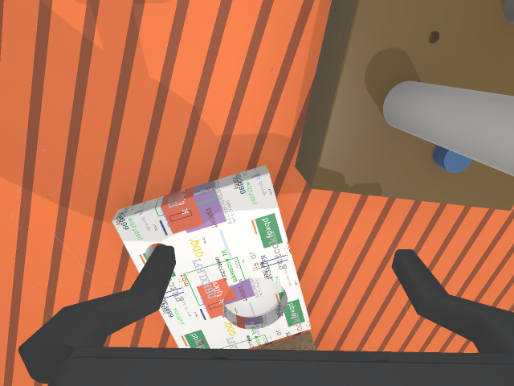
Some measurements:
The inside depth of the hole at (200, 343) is 3 mm.
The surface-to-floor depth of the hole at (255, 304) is 9 mm.
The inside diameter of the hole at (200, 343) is 5 mm.
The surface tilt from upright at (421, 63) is 90 degrees.
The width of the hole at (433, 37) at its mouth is 4 mm.
